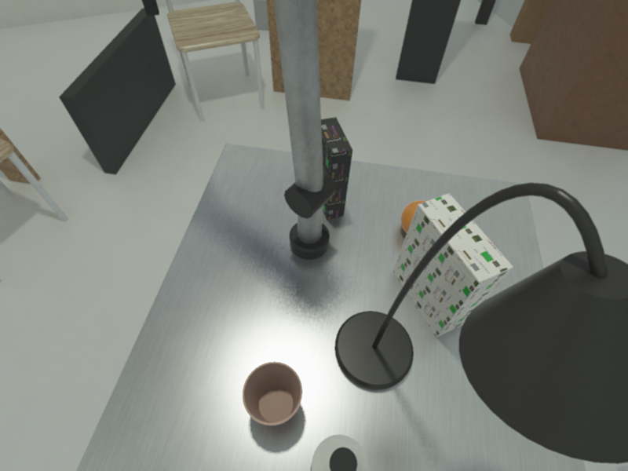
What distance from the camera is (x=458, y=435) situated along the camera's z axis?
0.573 metres

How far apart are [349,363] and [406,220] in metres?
0.299

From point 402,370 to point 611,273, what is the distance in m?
0.433

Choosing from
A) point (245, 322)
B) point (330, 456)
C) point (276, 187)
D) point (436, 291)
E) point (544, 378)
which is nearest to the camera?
point (544, 378)

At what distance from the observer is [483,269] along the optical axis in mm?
508

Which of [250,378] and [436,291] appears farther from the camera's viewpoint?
[436,291]

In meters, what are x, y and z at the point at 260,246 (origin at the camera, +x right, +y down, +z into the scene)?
(-0.108, 0.023, 0.763)

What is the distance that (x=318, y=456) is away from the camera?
1.471 ft

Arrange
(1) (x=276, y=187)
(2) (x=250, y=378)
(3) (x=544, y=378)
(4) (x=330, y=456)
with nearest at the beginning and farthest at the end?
1. (3) (x=544, y=378)
2. (4) (x=330, y=456)
3. (2) (x=250, y=378)
4. (1) (x=276, y=187)

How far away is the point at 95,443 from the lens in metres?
0.557

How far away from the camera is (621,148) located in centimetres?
222.2

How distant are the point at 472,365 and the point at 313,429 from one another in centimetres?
37.5

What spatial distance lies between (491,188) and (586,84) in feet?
5.332

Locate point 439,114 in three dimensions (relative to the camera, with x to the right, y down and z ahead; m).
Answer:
(0.794, -0.765, 2.389)

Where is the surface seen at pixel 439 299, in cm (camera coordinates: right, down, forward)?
(20.2, 10.2, 60.6)

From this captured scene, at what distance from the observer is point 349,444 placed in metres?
0.451

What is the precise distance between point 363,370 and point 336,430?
0.318 ft

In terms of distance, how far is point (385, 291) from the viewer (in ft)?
2.333

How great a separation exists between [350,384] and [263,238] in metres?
0.329

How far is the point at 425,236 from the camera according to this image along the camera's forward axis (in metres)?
0.583

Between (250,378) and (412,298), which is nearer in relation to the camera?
(250,378)

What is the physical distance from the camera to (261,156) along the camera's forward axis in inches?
35.98

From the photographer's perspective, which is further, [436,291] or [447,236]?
[436,291]
